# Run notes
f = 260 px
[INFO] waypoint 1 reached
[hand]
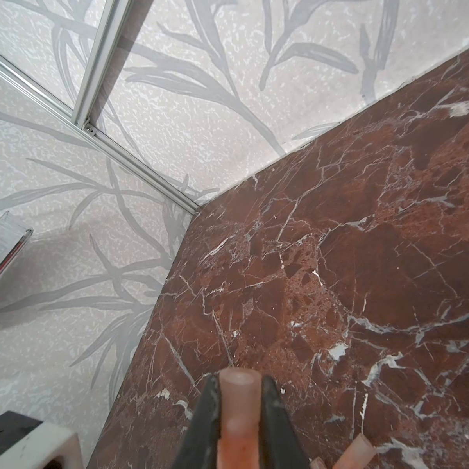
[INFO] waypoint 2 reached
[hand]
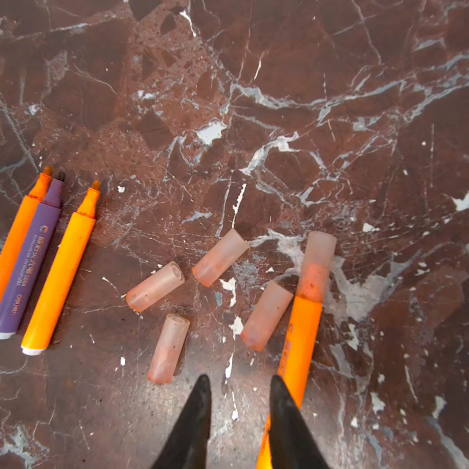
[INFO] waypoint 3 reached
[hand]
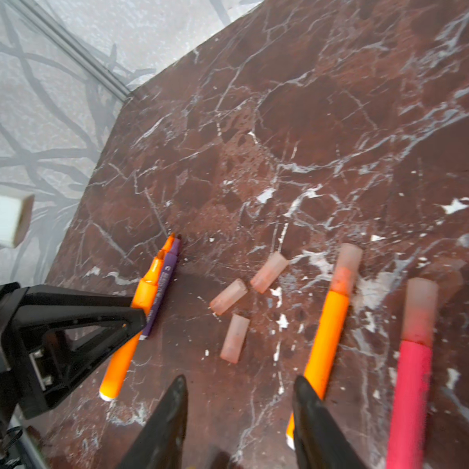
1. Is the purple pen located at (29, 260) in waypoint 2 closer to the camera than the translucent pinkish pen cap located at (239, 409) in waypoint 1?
no
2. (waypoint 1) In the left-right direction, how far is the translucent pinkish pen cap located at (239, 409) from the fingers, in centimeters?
right: 0.2 centimeters
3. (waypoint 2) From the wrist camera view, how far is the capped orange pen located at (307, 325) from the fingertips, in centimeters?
6.0 centimeters
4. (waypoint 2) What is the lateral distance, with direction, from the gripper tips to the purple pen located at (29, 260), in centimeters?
left: 15.1 centimeters
